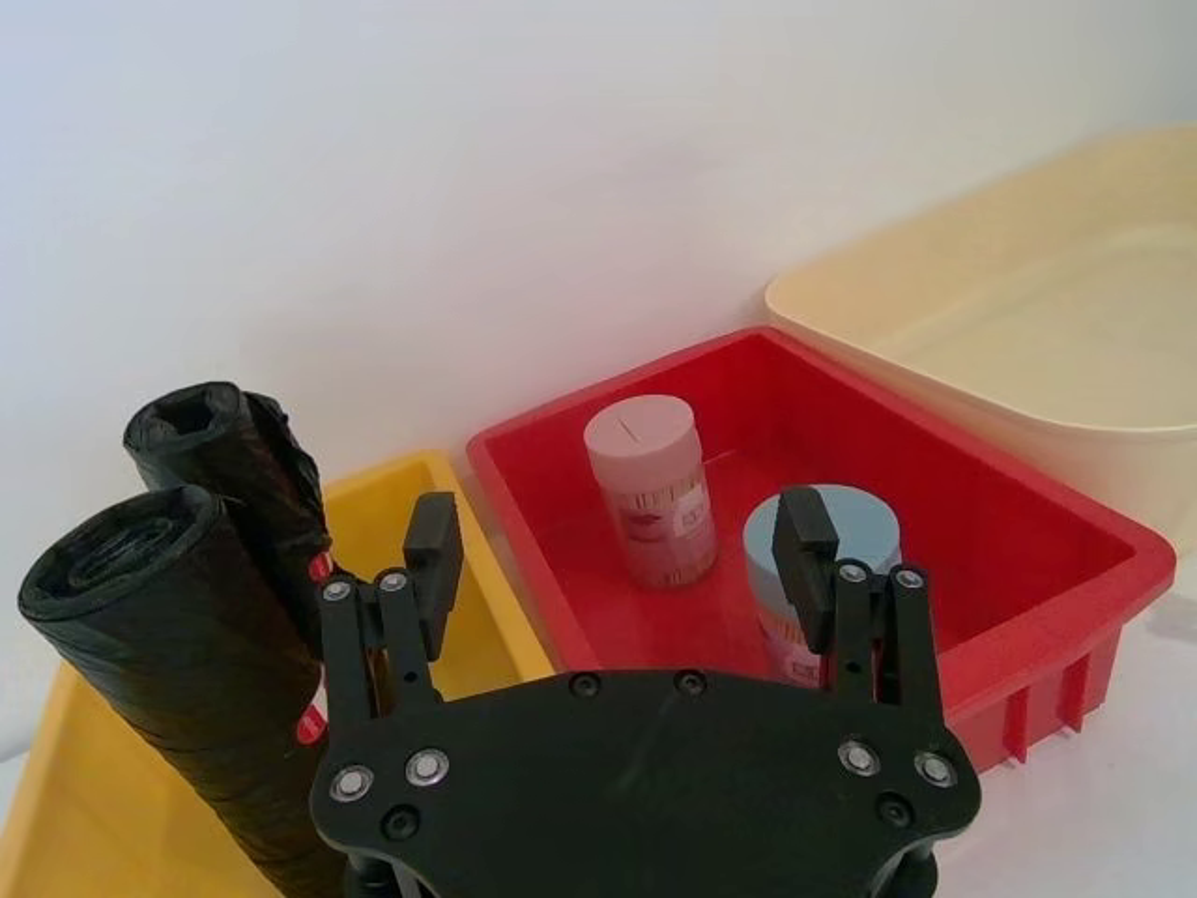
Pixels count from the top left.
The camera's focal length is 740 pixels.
Side to side, the width of the pink-lidded jar near (x=649, y=491) is about 4.5 centimetres.
Measured end to end, the pink-lidded jar near (x=649, y=491) is approximately 9.1 centimetres.
The picture puts the red bin near (x=1048, y=638) at a depth of 20.8 centimetres.
The z-distance from the camera to the pink-lidded jar near (x=649, y=491) is 32.1 centimetres.
